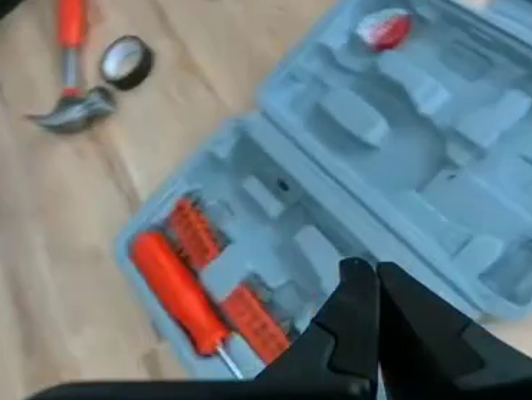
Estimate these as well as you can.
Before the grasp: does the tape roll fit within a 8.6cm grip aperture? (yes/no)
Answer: Yes.
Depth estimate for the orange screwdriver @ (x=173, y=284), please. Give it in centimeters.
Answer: 27.5cm.
